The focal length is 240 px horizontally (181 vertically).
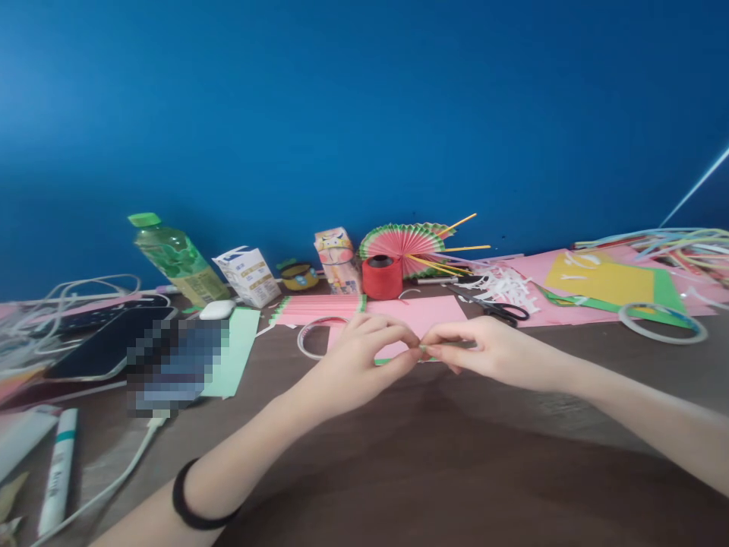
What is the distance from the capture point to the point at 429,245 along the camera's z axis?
40.0 centimetres

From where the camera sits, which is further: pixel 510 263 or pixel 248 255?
pixel 510 263

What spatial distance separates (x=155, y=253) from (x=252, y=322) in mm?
188

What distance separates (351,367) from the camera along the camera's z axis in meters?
0.182

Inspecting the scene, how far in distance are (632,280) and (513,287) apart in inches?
8.07

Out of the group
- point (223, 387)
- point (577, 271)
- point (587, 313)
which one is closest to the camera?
point (223, 387)

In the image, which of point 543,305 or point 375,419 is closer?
point 375,419

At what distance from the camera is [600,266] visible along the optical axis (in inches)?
17.00

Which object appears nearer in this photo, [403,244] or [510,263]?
[403,244]

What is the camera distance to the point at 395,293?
42.0cm

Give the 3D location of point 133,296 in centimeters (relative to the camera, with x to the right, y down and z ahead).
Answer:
(-43.7, 5.9, 48.6)

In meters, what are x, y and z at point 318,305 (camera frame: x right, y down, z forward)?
(-0.077, 0.073, 0.412)

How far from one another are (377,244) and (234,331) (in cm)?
28.7

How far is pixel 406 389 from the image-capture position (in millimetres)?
268

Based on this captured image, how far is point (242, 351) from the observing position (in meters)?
0.345

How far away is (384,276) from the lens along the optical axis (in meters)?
0.389

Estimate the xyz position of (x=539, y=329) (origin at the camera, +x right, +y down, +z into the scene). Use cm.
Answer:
(25.2, 10.8, 33.3)

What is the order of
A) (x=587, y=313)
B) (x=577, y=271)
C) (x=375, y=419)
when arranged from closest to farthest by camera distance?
(x=375, y=419), (x=587, y=313), (x=577, y=271)

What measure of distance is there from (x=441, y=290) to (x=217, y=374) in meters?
0.370

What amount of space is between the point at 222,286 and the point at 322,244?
0.675ft

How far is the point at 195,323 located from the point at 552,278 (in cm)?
63.8

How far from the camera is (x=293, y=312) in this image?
405mm

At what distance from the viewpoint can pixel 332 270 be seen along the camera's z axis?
1.459 feet
